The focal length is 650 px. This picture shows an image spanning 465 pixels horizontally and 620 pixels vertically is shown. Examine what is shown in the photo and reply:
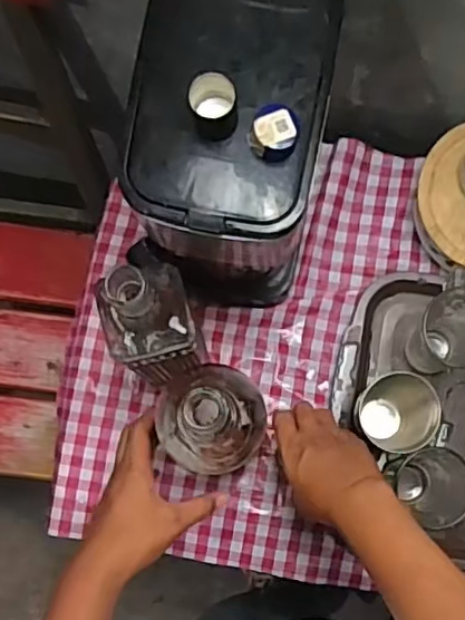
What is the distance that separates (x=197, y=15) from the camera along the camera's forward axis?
497 millimetres

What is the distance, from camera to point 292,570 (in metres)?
0.64

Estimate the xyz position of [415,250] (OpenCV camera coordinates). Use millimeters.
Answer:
(199, -60, 706)

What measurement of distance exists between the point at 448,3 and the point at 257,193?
0.25 m

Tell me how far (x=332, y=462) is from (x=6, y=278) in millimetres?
656

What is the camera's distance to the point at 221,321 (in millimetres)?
697

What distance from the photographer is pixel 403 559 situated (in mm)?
424

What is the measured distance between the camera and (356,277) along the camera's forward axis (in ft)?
2.31

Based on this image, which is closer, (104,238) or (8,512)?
(104,238)

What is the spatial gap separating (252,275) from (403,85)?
24.2cm

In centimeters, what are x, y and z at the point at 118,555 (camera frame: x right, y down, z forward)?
(-8.6, 18.7, 47.1)

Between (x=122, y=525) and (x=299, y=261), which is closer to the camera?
(x=122, y=525)

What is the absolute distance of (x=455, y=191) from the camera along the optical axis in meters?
0.67

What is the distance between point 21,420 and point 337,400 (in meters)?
0.50

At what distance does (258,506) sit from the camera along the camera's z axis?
65.3cm

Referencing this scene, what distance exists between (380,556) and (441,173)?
15.92 inches

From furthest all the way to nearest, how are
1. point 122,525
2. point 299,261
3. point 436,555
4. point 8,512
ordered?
point 8,512, point 299,261, point 122,525, point 436,555

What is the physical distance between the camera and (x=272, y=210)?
466 millimetres

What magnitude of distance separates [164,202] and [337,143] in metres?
0.31

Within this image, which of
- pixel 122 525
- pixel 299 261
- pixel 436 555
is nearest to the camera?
pixel 436 555

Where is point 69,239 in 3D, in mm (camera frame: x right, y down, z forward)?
(-236, -95, 1010)

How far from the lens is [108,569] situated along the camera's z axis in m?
0.47

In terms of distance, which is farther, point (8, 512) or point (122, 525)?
point (8, 512)
